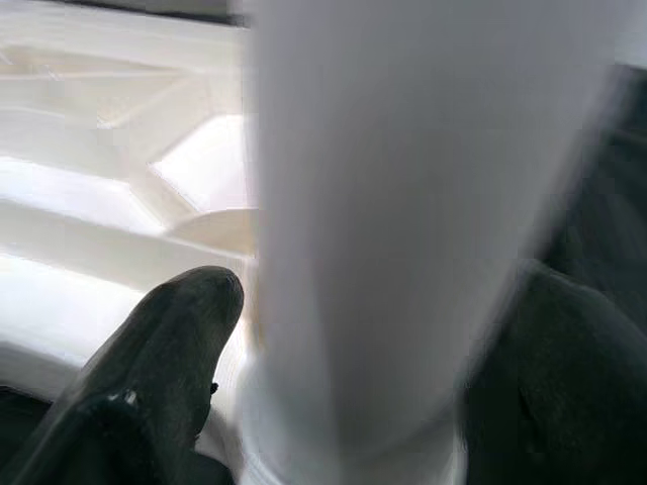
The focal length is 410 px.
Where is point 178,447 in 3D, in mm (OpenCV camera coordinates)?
(-22, 32, 62)

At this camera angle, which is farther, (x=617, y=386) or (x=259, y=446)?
(x=259, y=446)

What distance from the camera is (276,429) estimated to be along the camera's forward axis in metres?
0.080

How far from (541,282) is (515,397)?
0.082 feet

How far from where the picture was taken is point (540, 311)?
0.071 meters

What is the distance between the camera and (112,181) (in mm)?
208

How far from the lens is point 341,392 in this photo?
6.7 cm

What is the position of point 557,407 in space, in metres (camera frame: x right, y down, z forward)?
(0.038, 0.027, 0.066)

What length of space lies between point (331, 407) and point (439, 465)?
0.087 feet

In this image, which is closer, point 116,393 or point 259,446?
point 116,393

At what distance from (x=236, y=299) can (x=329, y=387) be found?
0.083 ft

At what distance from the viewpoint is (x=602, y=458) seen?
0.059 meters

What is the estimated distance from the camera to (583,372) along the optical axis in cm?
6.3

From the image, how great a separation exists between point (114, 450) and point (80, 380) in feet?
0.036

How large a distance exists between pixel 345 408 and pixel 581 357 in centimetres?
3.8

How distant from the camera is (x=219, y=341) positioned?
0.076m

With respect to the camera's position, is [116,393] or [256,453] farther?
[256,453]

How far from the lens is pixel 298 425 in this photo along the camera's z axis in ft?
0.249

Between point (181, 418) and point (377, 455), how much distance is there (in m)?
0.035

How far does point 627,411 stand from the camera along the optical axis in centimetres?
5.6

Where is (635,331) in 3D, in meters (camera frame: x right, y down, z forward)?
(0.048, 0.014, 0.063)
